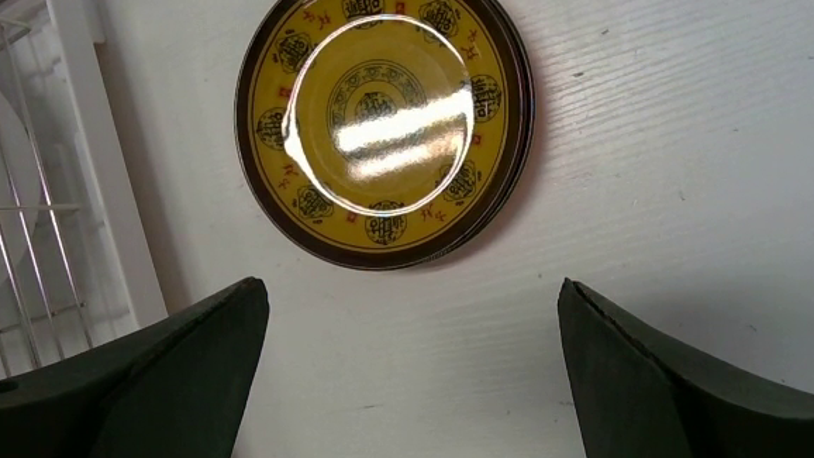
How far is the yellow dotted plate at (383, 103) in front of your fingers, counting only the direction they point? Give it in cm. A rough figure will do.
14 cm
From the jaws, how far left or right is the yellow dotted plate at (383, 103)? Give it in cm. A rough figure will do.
2 cm to the left
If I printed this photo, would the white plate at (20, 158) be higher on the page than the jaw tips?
yes
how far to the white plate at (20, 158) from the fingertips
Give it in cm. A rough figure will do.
30 cm
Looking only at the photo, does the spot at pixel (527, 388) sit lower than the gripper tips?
yes
